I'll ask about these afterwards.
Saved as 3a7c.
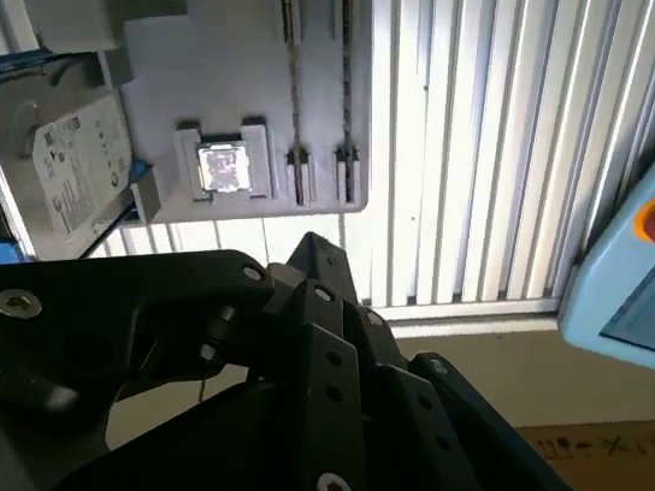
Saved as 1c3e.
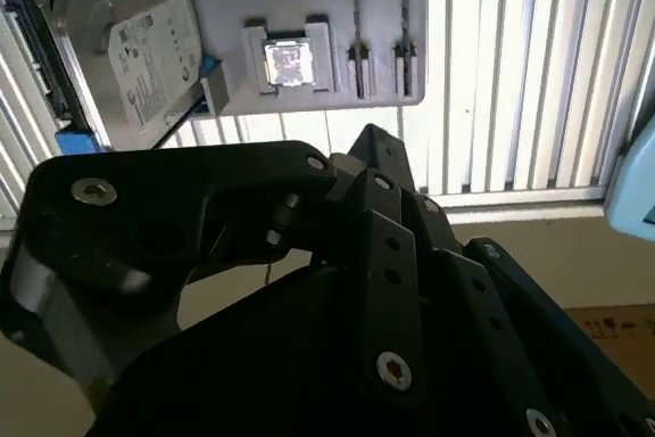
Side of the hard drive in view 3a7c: left.
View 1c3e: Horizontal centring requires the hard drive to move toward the right.
